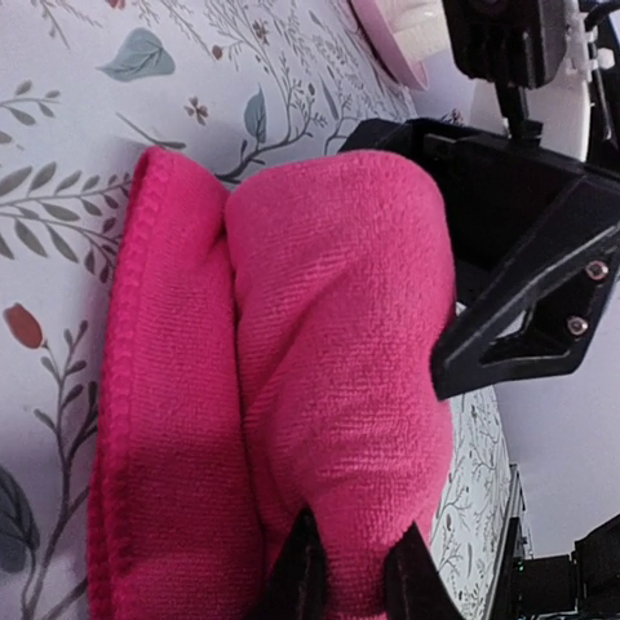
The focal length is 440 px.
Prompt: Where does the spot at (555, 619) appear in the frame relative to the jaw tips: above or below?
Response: Below

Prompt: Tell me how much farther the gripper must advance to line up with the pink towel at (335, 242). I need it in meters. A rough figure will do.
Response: 0.03m

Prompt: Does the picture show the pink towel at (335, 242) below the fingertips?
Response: No

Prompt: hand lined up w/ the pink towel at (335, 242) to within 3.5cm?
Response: No

